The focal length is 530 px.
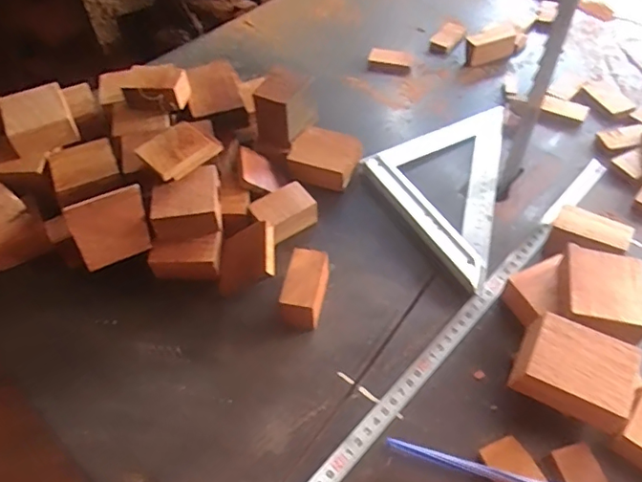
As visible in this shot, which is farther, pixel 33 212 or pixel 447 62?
pixel 447 62

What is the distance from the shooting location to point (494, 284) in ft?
1.500

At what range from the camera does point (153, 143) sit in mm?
468

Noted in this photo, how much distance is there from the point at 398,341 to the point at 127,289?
0.797ft

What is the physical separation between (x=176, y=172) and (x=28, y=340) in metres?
0.186

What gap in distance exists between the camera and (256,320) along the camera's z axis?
1.462 feet

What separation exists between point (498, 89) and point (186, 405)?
0.490 metres

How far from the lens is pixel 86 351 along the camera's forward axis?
434mm

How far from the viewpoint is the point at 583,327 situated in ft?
1.218

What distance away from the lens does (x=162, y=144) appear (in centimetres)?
47.0

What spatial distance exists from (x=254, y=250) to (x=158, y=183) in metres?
0.104

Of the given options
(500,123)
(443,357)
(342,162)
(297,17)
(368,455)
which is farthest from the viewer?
(297,17)

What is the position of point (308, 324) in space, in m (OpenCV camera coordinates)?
(-0.011, 0.069, 0.439)

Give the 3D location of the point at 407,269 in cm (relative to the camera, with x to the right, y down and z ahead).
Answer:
(7.7, 2.5, 47.2)

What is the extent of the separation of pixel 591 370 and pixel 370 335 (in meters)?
0.162

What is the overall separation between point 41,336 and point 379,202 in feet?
1.057

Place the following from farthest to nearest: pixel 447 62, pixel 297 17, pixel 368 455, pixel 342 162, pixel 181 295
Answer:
1. pixel 297 17
2. pixel 447 62
3. pixel 342 162
4. pixel 181 295
5. pixel 368 455

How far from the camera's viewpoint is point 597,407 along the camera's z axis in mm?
338

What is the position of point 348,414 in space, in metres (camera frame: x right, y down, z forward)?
(0.020, 0.128, 0.392)

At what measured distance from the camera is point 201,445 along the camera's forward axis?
382 mm

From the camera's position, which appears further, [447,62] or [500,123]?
[447,62]

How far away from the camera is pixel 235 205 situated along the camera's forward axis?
49.3cm

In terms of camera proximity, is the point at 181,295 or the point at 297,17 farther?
the point at 297,17
